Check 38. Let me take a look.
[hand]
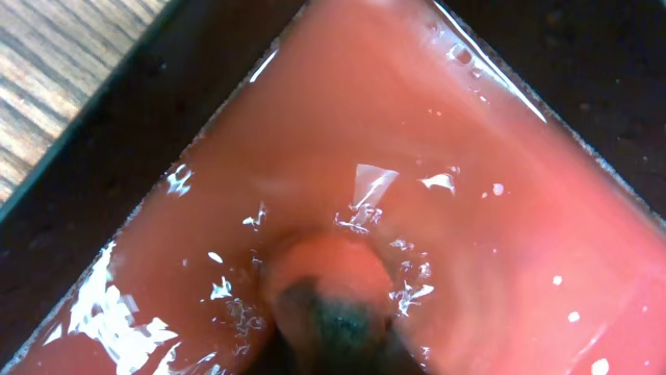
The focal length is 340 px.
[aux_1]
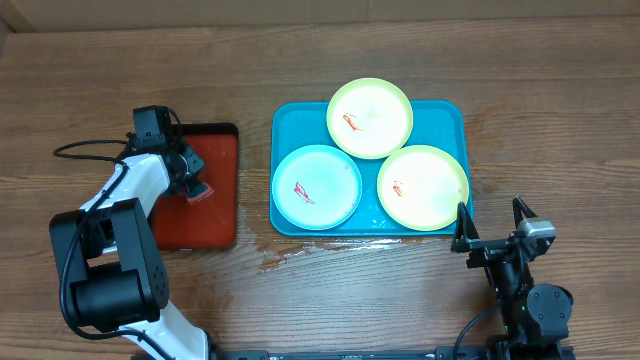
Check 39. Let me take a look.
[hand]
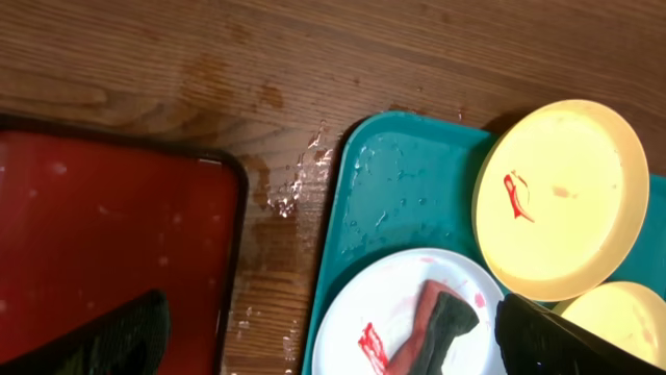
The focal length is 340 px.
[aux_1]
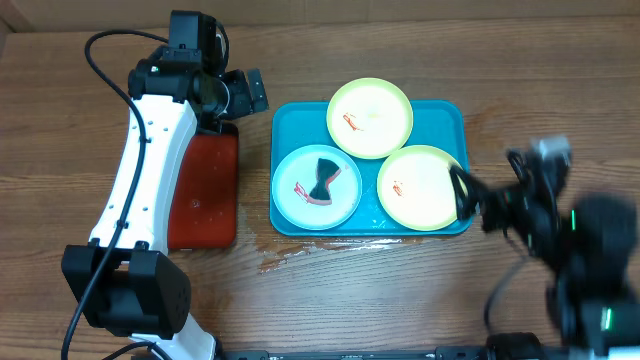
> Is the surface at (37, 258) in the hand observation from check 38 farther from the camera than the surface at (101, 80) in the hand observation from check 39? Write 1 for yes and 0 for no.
0
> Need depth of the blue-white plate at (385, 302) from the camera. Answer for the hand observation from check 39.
30.0 cm
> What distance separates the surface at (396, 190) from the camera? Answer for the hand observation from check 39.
29.9 cm
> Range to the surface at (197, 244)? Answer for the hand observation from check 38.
8.7 cm
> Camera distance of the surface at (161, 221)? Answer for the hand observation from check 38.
8.6 cm
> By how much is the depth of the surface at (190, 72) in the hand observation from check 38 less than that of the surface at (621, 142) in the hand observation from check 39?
24.8 cm
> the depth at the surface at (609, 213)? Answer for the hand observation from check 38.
10.6 cm
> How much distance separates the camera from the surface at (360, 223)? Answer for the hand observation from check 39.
29.3 cm
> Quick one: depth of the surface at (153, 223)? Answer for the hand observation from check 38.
8.5 cm
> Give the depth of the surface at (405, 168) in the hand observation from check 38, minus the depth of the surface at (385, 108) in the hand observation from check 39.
-20.4 cm
